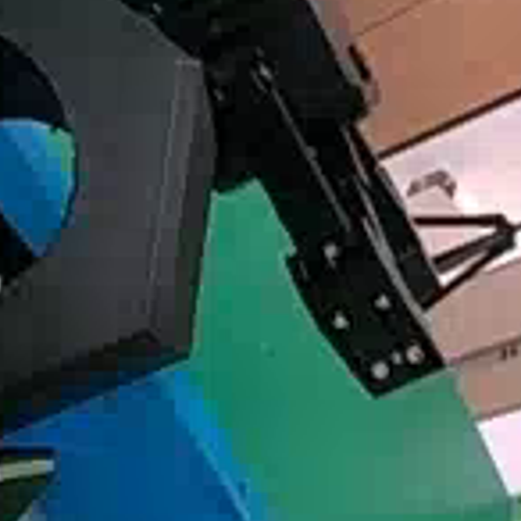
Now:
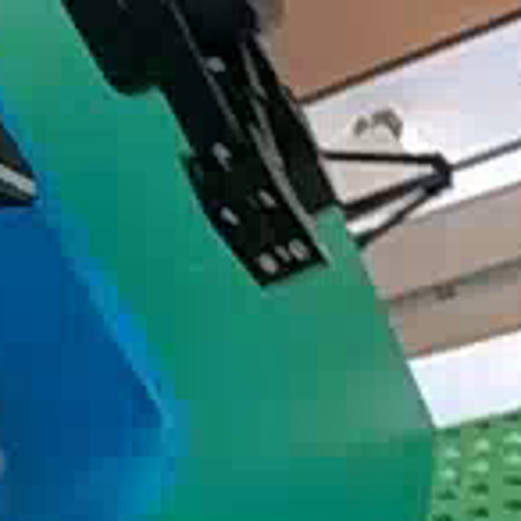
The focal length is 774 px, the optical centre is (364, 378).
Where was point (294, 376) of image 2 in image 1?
[366, 453]
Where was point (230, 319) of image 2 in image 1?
[301, 398]
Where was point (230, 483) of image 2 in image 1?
out of view
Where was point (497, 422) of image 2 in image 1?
out of view
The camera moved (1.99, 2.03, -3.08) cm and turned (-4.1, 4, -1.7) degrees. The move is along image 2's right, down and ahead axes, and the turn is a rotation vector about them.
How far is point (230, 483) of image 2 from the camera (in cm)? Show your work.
Match in image 1: out of view, so can't triangulate
Estimated depth ≈ 63.2 cm
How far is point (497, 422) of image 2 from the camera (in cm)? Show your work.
Match in image 1: out of view, so can't triangulate
Estimated depth ≈ 118.6 cm
